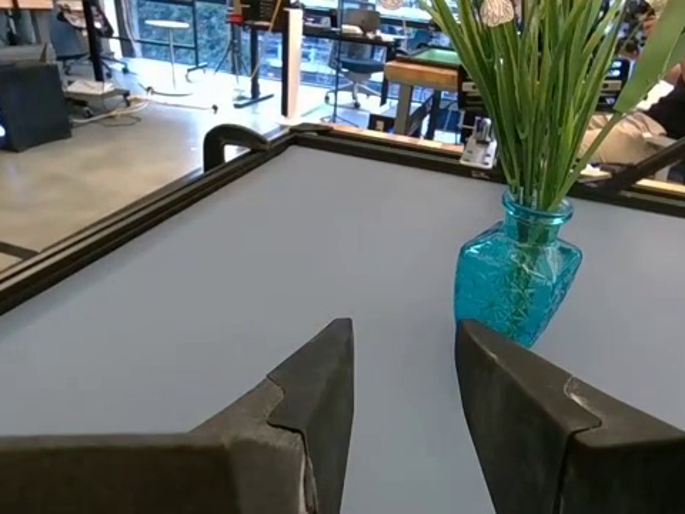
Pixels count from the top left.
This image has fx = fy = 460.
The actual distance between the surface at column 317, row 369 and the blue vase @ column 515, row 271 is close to 24.7 centimetres.
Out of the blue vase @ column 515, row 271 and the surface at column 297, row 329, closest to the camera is the blue vase @ column 515, row 271.
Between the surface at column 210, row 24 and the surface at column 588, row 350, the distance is 500.6 centimetres.
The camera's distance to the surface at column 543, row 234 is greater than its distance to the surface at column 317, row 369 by 21.4 centimetres.
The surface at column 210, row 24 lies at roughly 454.6 centimetres from the camera.
